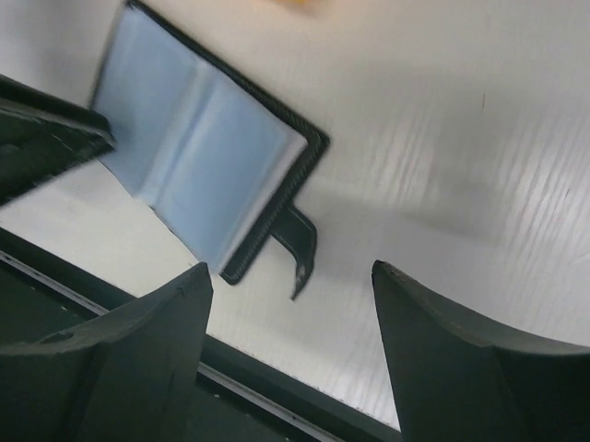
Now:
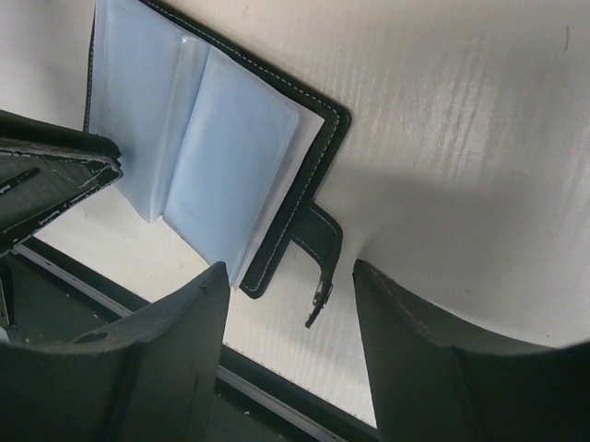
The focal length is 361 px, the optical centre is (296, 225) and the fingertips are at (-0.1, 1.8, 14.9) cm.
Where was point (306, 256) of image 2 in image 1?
[284, 250]
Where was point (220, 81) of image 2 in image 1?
[225, 100]
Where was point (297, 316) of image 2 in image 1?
[272, 302]
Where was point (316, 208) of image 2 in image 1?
[295, 210]
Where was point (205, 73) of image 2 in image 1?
[211, 91]
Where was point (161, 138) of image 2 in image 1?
[164, 138]
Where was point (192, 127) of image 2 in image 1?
[193, 134]
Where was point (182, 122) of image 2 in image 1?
[184, 127]
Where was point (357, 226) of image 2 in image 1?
[328, 229]
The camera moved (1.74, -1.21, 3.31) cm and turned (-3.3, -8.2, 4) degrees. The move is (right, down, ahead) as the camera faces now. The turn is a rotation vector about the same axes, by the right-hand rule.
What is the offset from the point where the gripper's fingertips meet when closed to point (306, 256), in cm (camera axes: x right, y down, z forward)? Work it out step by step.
Same point in image 1: (284, 250)
Lens distortion: small
Without the rotation = (284, 250) rotated by (3.3, 8.2, -4) degrees = (337, 228)
Disparity in x = 337 - 306 = 31 px
Pixels from centre = 337 - 296 = 41 px
Depth = (focal length × move right - pixels from centre × move ahead) / disparity = (361 × 1.74 - 41 × 3.31) / 31 = (628.14 - 135.71) / 31 = 492.43 / 31 = 15.9 cm
Right of the camera = (x - centre x) × depth / focal length = (306 - 296) × 15.9 / 361 = 0.4 cm
Down from the camera = (y - centre y) × depth / focal length = (256 - 225) × 15.9 / 361 = 1.4 cm
From the fingertips = (right, down, depth) - fingertips = (0.4, 1.4, 15.9) - (-0.1, 1.8, 14.9) = (0.5, -0.4, 1.0) cm
Is that point where the fingertips would close? maybe
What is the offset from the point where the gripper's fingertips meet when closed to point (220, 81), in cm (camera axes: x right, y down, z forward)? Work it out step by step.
Same point in image 1: (225, 100)
Lens distortion: small
Without the rotation = (225, 100) rotated by (3.3, 8.2, -4) degrees = (267, 82)
Disparity in x = 267 - 220 = 47 px
Pixels from centre = 267 - 296 = -29 px
Depth = (focal length × move right - pixels from centre × move ahead) / disparity = (361 × 1.74 - (-29) × 3.31) / 47 = (628.14 - (-95.99)) / 47 = 724.13 / 47 = 15.4 cm
Right of the camera = (x - centre x) × depth / focal length = (220 - 296) × 15.4 / 361 = -3.2 cm
Down from the camera = (y - centre y) × depth / focal length = (81 - 225) × 15.4 / 361 = -6.1 cm
From the fingertips = (right, down, depth) - fingertips = (-3.2, -6.1, 15.4) - (-0.1, 1.8, 14.9) = (-3.1, -7.9, 0.5) cm
Is that point where the fingertips would close? no
